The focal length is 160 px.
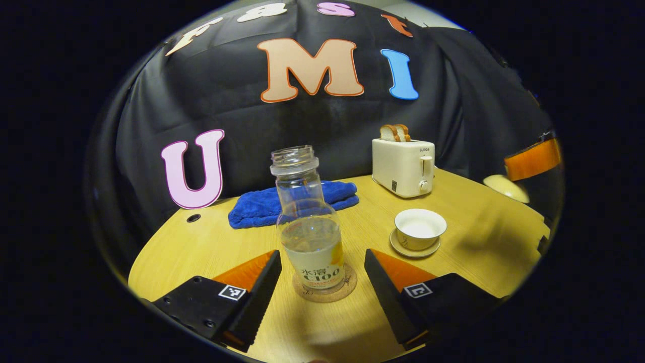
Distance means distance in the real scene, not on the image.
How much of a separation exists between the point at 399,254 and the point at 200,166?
62.2 centimetres

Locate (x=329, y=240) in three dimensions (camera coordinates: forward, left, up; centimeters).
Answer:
(12.1, -0.6, -5.2)

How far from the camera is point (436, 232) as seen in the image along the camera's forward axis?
7.27 inches

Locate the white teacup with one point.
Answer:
[420, 229]

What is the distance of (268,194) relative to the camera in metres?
0.437

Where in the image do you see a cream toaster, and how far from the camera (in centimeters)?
(403, 166), 35.6 centimeters

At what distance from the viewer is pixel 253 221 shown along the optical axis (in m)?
0.335

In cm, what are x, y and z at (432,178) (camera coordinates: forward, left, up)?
(36.7, -29.8, 1.5)

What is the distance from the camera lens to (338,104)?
0.474 m

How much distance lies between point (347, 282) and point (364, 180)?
44.7 centimetres

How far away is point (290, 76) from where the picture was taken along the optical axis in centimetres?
39.4

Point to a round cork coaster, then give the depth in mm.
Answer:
[347, 288], 154 mm

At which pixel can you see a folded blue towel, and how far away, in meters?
[259,207], 0.364 meters

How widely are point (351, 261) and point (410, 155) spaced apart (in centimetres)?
29.5

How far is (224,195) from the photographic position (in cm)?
50.9

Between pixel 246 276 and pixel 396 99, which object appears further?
pixel 396 99

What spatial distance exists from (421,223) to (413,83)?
2.124 feet

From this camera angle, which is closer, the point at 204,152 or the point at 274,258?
the point at 274,258

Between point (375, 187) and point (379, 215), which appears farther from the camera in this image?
point (375, 187)

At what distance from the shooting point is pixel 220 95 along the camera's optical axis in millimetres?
364

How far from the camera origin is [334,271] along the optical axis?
0.136 metres

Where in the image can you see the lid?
(506, 187)
